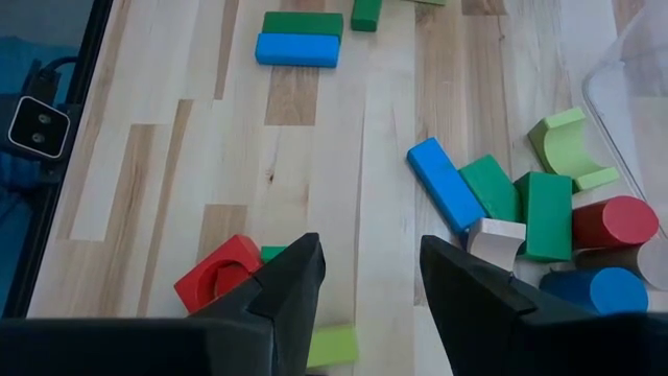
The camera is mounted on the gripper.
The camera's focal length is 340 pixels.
Please state where the red cylinder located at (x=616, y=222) is relative to the camera as three numbers (x, y, z) in meters, using axes x right, y down, z forward.
(0.165, 0.020, 0.199)

In meters, what is the displacement from the camera's optical center to the blue bar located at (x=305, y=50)? Use the axes x right, y down, z forward.
(-0.032, -0.127, 0.305)

